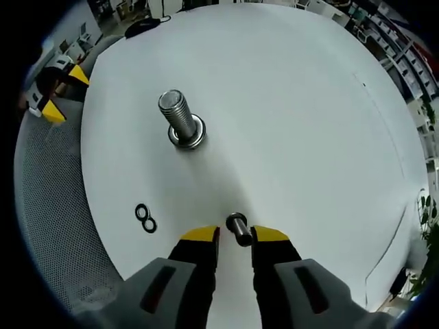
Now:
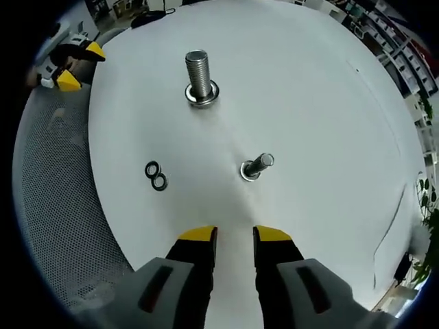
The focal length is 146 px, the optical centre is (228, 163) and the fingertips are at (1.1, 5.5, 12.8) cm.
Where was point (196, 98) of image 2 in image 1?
[180, 140]
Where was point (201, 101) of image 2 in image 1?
[186, 144]
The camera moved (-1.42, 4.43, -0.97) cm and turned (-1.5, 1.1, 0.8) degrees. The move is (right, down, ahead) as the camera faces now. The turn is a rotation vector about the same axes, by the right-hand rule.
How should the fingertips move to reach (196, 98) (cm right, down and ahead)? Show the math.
Match in image 1: (180, 140)
Lens distortion: too large to triangulate
Depth by eye ≈ 14.1 cm
Right of the camera ≈ -3.4 cm
Down from the camera ≈ -7.0 cm
From the fingertips = (right, down, depth) − fingertips = (-3.4, -7.0, 14.1) − (1.1, 5.5, 12.8) = (-4.5, -12.5, 1.3) cm
Would the fingertips close on that exact spot? no
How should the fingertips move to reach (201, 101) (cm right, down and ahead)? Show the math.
Match in image 1: (186, 144)
Lens distortion: too large to triangulate
Depth by eye ≈ 14.0 cm
Right of the camera ≈ -2.9 cm
Down from the camera ≈ -6.5 cm
From the fingertips = (right, down, depth) − fingertips = (-2.9, -6.5, 14.0) − (1.1, 5.5, 12.8) = (-4.0, -12.0, 1.2) cm
Would the fingertips close on that exact spot? no
